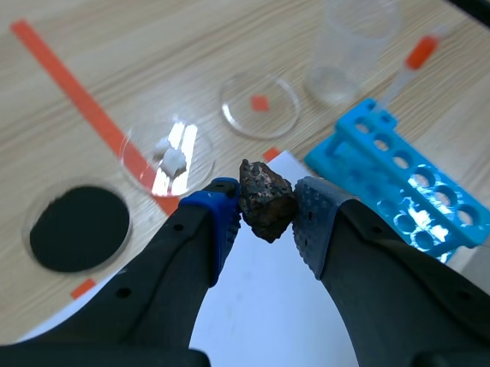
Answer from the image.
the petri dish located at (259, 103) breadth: 9cm.
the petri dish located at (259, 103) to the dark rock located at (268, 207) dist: 27cm.
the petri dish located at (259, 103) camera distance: 38cm.
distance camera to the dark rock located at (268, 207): 13cm.
